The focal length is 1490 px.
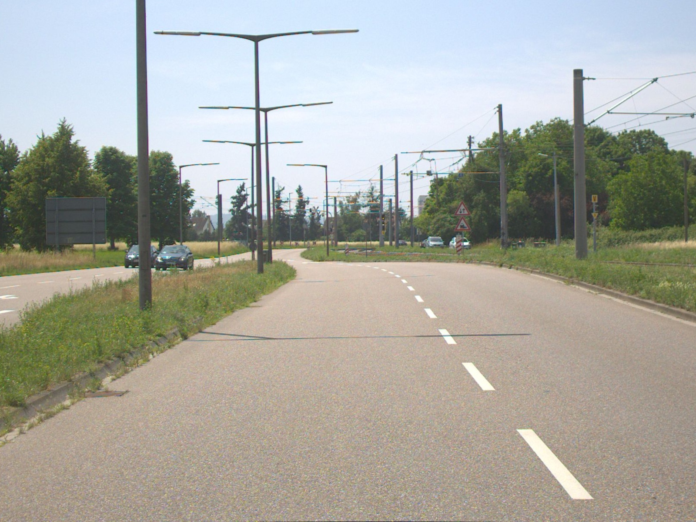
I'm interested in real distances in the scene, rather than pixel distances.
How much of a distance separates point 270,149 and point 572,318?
30484mm

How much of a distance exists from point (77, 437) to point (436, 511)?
396 cm

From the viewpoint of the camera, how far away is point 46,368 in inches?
554

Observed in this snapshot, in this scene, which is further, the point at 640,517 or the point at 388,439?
the point at 388,439

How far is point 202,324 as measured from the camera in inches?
887

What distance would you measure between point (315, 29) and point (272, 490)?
46312 millimetres

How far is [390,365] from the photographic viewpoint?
55.2 feet

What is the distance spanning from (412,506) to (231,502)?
1.01 meters

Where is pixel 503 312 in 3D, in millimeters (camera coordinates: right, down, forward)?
(2730, 913, 26244)

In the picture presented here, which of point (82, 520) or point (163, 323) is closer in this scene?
point (82, 520)

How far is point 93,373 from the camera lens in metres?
14.8

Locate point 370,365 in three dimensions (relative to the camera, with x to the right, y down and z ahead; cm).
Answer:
(26, 117, 1684)

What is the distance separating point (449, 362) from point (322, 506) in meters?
9.05

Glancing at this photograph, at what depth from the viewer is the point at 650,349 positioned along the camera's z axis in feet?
61.4

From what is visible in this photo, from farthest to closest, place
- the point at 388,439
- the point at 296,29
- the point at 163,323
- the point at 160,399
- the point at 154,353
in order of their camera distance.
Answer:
the point at 296,29, the point at 163,323, the point at 154,353, the point at 160,399, the point at 388,439

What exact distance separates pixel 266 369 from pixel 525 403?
14.4ft

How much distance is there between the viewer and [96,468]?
9602 mm

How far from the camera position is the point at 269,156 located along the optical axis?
5372 centimetres

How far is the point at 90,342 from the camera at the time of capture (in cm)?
1789

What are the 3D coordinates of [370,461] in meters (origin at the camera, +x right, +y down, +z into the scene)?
(0.15, 1.32, 9.85)

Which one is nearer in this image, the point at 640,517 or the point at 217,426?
the point at 640,517

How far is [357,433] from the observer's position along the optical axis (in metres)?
11.2

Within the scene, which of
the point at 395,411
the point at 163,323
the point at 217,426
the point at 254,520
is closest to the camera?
the point at 254,520
